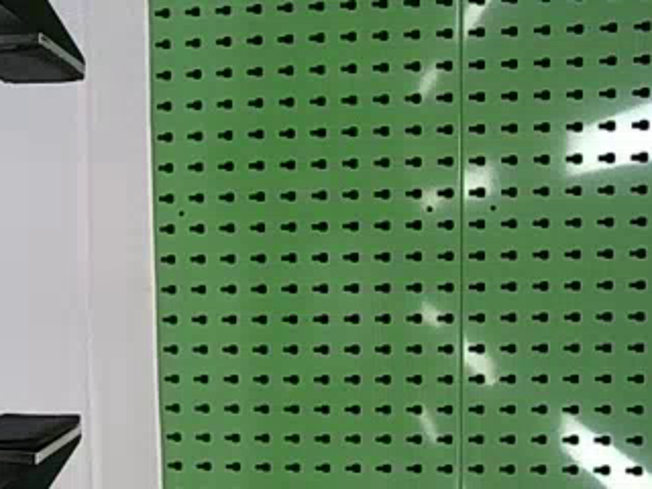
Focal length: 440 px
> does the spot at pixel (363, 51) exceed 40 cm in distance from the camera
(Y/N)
Y.
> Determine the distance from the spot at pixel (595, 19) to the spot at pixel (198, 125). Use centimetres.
64.2 cm.
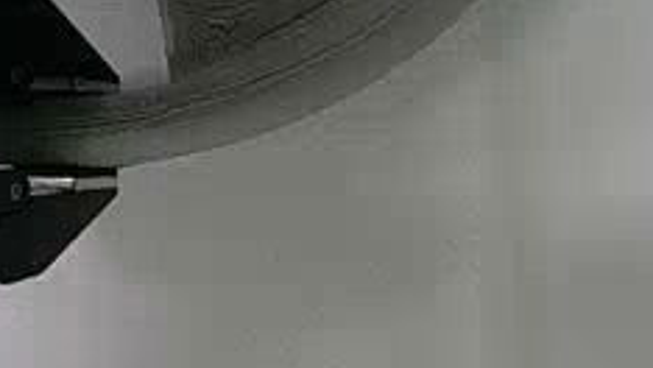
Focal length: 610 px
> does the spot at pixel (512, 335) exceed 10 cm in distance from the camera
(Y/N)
Y.
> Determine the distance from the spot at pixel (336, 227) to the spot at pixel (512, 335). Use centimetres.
6.2 cm.
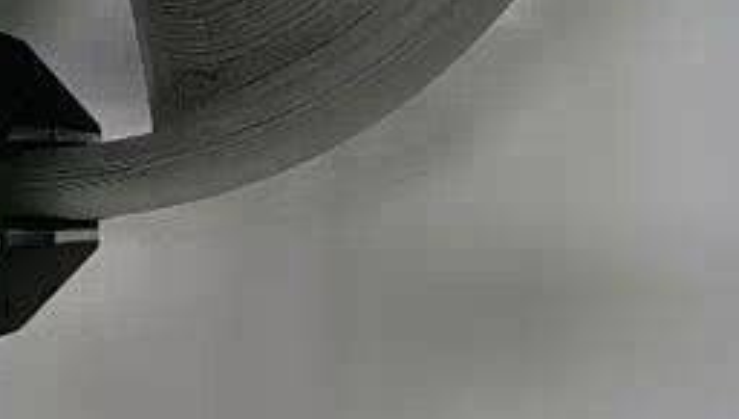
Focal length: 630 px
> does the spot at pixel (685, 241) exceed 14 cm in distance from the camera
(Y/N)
Y.
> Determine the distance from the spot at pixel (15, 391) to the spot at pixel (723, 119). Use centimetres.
27.6 cm.
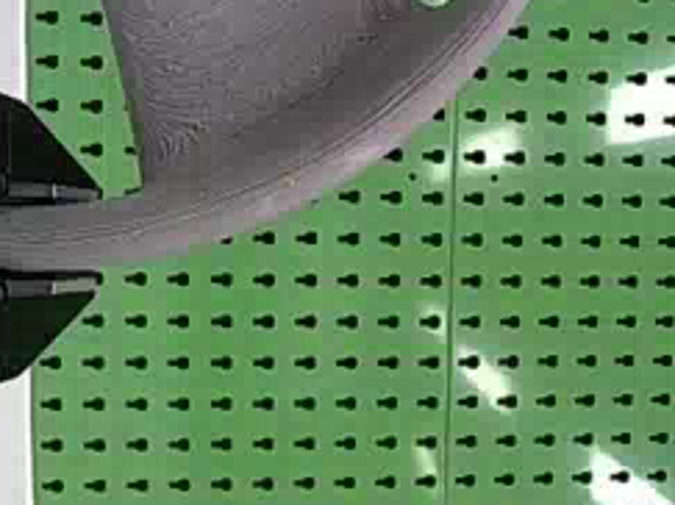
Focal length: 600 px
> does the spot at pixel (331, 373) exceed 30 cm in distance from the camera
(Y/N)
Y.
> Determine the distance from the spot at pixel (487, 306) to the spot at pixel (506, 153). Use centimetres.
18.8 cm.
